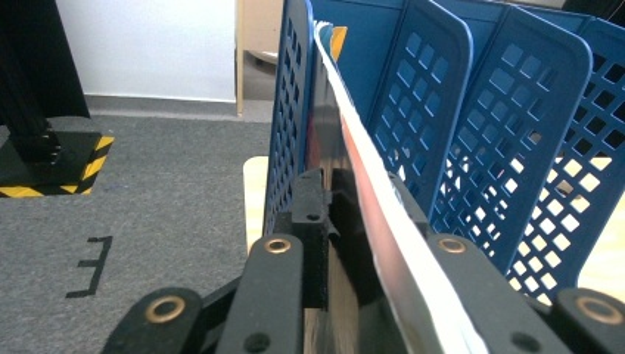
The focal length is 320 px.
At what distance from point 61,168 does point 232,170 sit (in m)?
0.600

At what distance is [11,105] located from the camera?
1002 mm

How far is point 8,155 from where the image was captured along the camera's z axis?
1147 mm

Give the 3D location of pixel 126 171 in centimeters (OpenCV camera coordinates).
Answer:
(-70.7, -1.9, 120.0)

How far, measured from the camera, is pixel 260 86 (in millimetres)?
1830

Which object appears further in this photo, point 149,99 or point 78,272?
point 149,99

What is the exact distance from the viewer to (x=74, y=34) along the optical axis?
1.228 metres

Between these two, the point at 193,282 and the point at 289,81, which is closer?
the point at 289,81

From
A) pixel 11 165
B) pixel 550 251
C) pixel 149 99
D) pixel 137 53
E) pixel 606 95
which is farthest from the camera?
pixel 149 99

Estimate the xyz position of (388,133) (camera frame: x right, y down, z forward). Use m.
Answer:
(0.057, -0.033, 0.245)

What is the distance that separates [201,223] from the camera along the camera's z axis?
108.4cm

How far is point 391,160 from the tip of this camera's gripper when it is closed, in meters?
0.138

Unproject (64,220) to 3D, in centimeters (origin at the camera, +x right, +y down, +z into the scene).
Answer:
(-79.5, 13.9, 101.1)

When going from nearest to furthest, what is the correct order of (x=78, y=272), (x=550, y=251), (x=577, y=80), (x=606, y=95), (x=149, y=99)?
1. (x=577, y=80)
2. (x=606, y=95)
3. (x=550, y=251)
4. (x=78, y=272)
5. (x=149, y=99)

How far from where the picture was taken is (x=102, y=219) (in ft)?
3.403

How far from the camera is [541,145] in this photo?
21.1 centimetres

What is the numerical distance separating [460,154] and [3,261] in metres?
1.197

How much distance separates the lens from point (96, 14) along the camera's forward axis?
1.193 meters

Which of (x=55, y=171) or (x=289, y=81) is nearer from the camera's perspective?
(x=289, y=81)

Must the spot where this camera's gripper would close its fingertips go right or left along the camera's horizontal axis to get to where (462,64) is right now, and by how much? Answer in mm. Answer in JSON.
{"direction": "right", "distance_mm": 67}

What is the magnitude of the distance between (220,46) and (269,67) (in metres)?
0.681

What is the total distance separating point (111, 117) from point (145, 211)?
607mm

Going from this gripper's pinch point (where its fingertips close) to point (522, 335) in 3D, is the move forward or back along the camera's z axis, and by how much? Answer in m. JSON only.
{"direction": "back", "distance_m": 0.065}

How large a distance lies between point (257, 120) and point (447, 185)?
137.6 centimetres

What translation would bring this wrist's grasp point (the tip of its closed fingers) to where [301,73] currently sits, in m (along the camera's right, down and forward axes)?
(-0.016, -0.059, 0.047)

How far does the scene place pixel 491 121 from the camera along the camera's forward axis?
25.1 cm

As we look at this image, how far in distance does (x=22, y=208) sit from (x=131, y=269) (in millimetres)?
447
